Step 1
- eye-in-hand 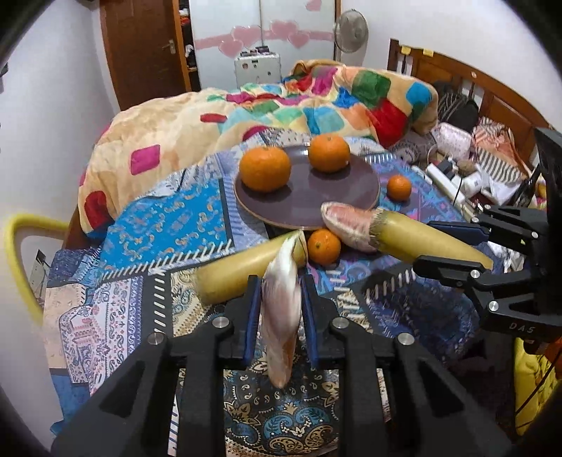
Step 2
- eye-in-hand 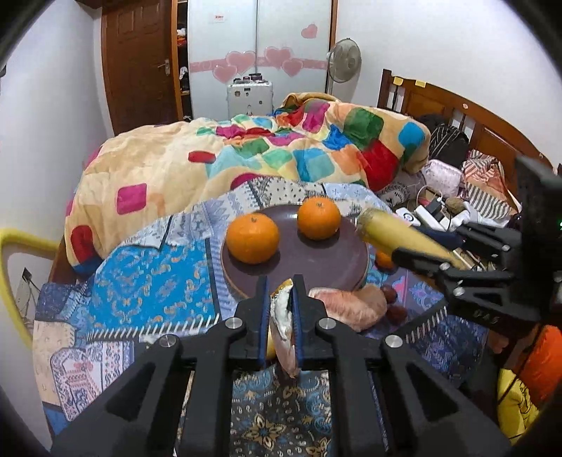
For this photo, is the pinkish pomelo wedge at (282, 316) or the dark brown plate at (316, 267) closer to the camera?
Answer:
the pinkish pomelo wedge
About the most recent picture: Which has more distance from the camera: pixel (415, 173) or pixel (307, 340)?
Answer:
pixel (415, 173)
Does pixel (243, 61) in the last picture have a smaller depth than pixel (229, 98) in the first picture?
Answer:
no
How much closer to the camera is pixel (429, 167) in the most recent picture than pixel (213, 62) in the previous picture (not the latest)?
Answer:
63.2 centimetres
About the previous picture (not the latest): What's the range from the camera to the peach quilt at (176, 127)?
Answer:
52.2 centimetres
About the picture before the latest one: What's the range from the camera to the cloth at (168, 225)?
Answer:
26.2 centimetres
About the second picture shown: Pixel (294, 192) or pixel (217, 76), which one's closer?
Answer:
pixel (294, 192)
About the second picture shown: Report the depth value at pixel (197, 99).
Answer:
157.9 centimetres
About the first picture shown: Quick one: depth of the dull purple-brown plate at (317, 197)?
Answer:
27.5 centimetres
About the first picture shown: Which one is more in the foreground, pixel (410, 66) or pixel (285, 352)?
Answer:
pixel (285, 352)
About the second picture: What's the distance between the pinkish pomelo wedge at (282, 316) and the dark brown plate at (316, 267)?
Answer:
17.1 centimetres
